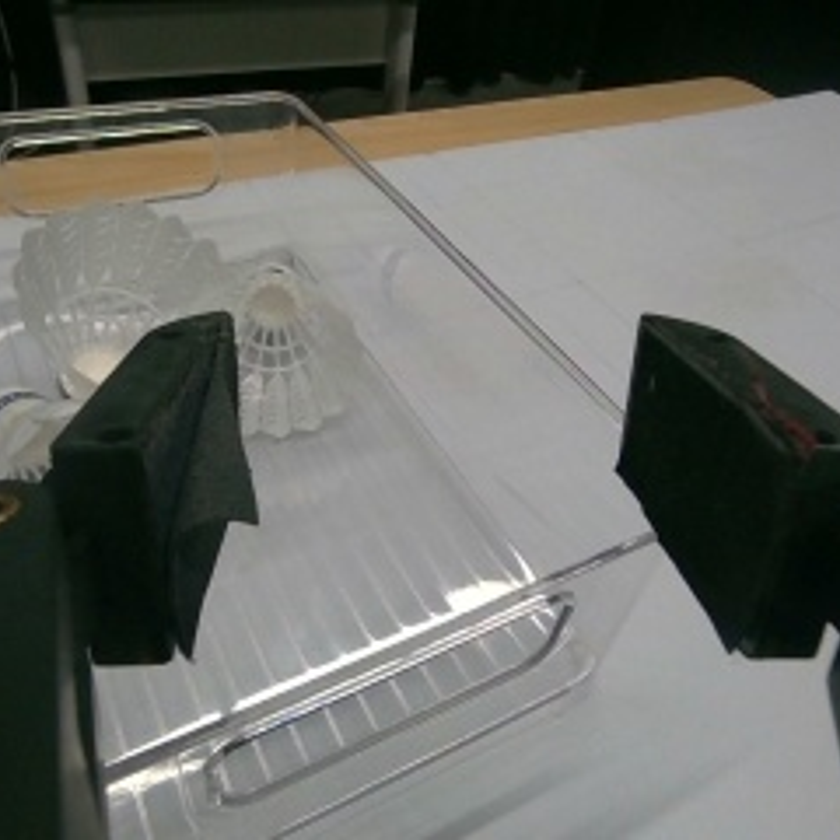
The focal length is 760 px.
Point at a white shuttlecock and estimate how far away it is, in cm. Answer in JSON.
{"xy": [295, 337], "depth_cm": 30.9}
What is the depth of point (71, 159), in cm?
45.9
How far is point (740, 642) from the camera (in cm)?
8.5
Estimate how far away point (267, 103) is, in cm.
31.9
